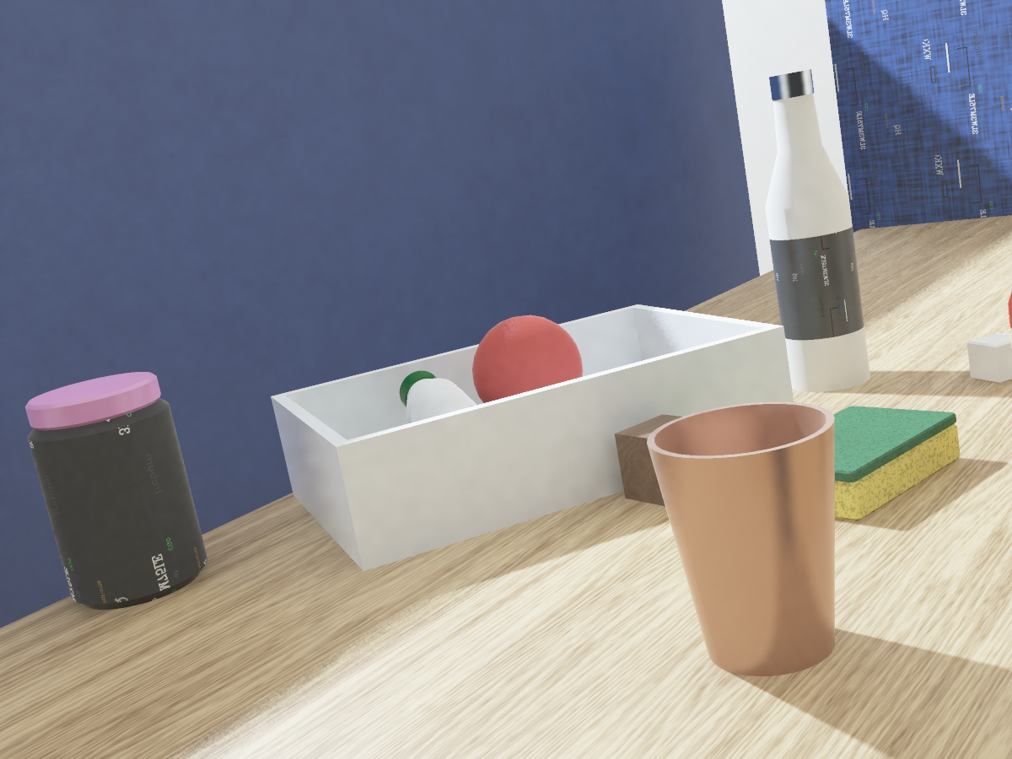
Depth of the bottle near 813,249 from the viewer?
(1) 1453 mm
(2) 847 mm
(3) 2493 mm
(2) 847 mm

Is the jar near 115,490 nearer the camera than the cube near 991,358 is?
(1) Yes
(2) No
(1) Yes

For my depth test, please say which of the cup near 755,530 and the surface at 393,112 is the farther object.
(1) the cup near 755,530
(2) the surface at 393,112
(2) the surface at 393,112

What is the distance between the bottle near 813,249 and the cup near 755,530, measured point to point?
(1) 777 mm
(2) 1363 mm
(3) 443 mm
(3) 443 mm

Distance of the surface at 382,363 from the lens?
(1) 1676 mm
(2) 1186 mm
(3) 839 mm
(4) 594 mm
(2) 1186 mm

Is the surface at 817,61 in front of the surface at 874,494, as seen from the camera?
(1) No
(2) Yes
(1) No

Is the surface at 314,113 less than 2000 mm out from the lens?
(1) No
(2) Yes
(2) Yes

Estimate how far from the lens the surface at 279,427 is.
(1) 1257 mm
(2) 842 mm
(2) 842 mm

